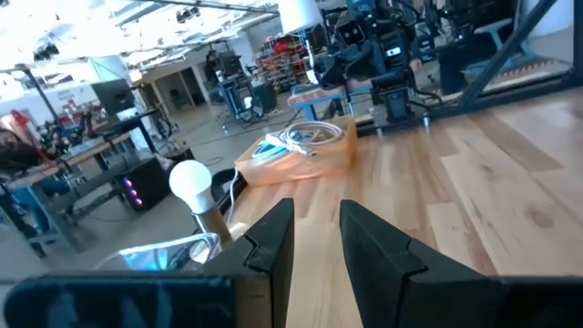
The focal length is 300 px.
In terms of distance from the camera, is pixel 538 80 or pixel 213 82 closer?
pixel 538 80

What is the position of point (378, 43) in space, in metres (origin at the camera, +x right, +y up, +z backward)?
(0.143, 0.208, -0.496)

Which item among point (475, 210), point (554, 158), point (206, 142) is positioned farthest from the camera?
point (206, 142)

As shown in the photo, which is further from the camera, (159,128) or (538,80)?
(159,128)

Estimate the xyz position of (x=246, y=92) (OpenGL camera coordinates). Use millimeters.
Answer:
(-783, 1224, -4872)

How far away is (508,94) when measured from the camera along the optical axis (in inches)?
24.70

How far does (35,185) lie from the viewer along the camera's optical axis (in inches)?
105.54

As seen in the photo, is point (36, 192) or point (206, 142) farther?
point (206, 142)

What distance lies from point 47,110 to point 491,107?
4236 mm

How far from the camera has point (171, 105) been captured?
496.2cm

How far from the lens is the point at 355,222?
3.41 inches

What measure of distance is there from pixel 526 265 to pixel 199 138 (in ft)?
16.036

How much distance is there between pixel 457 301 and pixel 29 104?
441.1cm

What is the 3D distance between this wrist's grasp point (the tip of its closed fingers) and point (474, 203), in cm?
34.6

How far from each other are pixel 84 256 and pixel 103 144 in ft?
3.920

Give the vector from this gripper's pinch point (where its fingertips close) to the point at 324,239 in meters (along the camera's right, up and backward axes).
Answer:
(0.033, -0.083, -0.305)

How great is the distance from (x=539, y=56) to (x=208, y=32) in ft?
16.329

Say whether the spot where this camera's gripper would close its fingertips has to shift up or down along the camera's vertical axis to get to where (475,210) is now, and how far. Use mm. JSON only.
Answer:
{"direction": "down", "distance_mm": 36}

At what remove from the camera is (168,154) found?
3.904 meters

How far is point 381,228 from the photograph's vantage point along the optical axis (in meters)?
0.080

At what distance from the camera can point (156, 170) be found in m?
3.544

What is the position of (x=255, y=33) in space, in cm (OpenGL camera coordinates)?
(-63.3, 220.3, -485.7)

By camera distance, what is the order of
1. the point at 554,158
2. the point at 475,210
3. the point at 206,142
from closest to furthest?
the point at 475,210
the point at 554,158
the point at 206,142

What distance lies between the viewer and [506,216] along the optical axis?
0.337m

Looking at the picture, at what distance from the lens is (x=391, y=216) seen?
40.9 centimetres

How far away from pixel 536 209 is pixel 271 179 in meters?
0.457

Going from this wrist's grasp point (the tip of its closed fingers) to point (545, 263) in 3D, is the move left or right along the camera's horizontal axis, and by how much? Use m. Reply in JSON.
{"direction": "right", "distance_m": 0.223}
